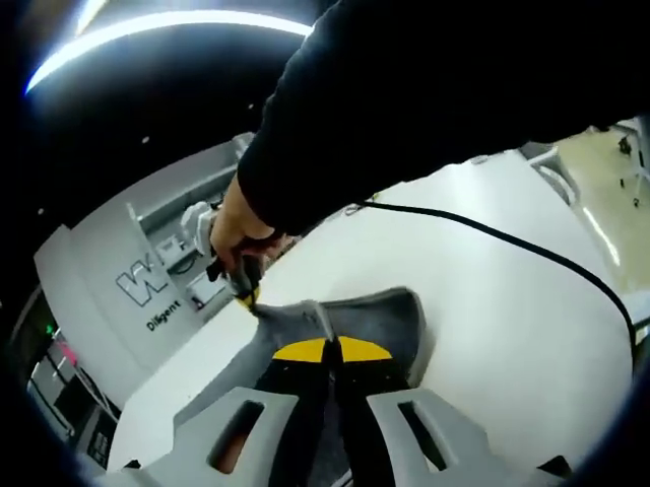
- the point at (x=226, y=322) depth value: 66.4 centimetres
- the point at (x=239, y=277) depth value: 30.1 centimetres
- the point at (x=488, y=181) depth value: 38.7 centimetres
- the point at (x=402, y=221) depth value: 52.1 centimetres
- the point at (x=510, y=184) depth value: 30.7 centimetres
